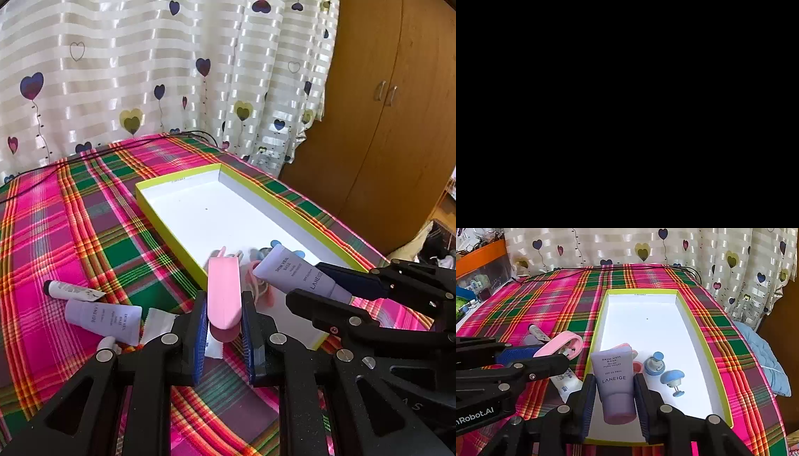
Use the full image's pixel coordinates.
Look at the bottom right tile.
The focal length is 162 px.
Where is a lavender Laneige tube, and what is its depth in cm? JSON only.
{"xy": [615, 375], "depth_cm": 11.9}
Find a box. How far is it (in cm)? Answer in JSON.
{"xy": [686, 344], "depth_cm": 23.9}
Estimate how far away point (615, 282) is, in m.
0.44
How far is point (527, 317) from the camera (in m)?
0.34
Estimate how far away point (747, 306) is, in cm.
62.5
